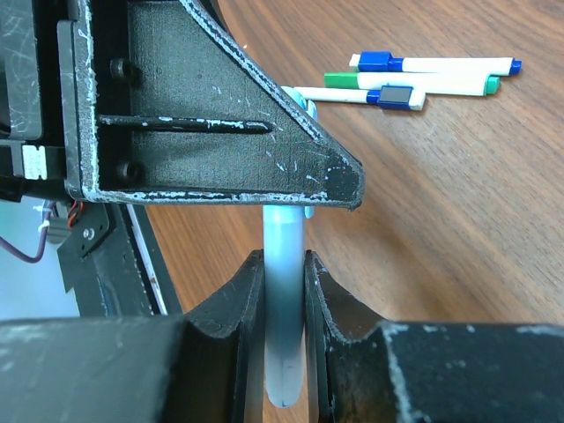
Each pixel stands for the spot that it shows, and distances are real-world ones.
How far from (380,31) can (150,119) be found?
0.756 ft

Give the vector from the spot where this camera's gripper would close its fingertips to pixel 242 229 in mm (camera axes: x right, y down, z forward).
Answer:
(-39, -7, 157)

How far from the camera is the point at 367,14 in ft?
0.899

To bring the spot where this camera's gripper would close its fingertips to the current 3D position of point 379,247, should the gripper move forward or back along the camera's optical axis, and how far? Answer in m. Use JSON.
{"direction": "forward", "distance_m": 0.090}

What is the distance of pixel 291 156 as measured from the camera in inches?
4.22

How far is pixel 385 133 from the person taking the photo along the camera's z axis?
25.0cm

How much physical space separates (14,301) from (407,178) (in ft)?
1.865

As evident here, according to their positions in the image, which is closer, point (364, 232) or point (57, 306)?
point (364, 232)

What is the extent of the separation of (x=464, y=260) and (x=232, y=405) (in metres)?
0.190

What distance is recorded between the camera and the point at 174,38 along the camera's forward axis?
0.103 m

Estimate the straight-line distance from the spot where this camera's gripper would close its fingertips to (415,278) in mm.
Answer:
114

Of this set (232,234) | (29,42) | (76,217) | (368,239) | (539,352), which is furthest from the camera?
(76,217)

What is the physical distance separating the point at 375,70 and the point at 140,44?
193mm

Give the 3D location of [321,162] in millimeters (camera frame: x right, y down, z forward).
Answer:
(10, -17, 107)

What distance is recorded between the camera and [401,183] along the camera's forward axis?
0.239 meters

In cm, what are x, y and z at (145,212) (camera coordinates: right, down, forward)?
(-16.0, -0.5, 38.6)

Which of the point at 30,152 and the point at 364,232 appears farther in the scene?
the point at 364,232

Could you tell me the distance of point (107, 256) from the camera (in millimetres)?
398

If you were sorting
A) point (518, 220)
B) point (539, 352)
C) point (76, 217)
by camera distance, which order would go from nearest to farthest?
point (539, 352) < point (518, 220) < point (76, 217)

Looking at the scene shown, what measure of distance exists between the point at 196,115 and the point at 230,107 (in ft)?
0.036

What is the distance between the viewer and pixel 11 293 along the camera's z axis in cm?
50.9

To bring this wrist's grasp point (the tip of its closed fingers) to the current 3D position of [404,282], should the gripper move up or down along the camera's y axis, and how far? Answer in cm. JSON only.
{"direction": "down", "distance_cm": 2.5}

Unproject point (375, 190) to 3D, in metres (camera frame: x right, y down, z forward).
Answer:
(0.062, -0.019, 0.247)

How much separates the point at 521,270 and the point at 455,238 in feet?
0.127

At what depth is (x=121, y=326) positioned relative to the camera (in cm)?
3.4

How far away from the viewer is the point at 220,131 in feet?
0.349

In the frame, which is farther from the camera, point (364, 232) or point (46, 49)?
point (364, 232)
